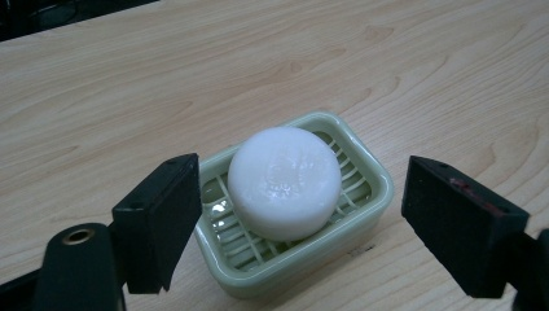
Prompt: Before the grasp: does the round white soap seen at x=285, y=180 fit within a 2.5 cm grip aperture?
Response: Nope.

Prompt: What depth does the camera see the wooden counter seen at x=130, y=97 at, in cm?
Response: About 25.4 cm.

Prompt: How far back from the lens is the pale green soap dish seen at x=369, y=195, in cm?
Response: About 18.5 cm.

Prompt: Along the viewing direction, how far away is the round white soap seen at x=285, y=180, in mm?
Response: About 152 mm.

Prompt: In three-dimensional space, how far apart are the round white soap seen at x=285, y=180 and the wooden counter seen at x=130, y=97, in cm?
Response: About 18.3 cm.

